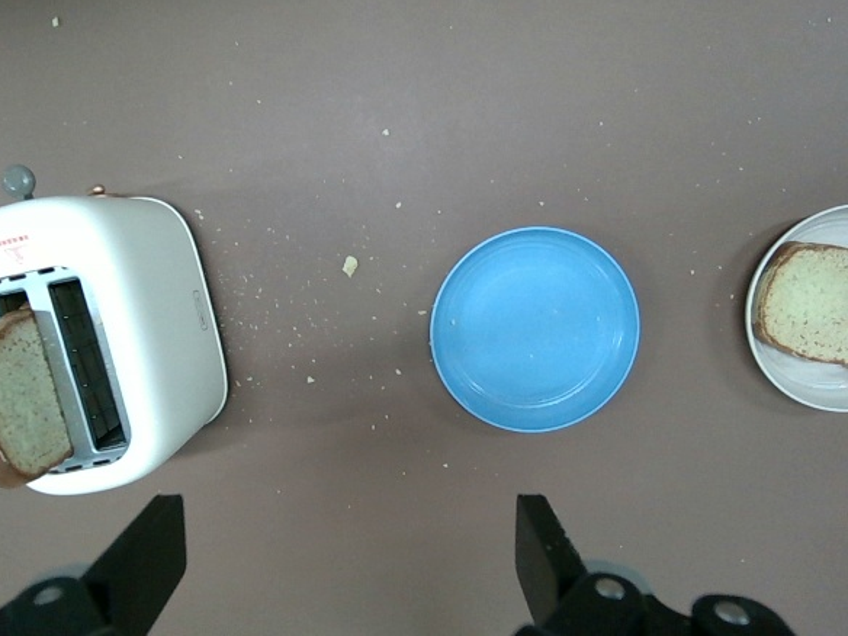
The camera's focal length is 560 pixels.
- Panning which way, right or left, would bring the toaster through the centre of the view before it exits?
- left
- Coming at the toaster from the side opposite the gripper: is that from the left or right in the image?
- left
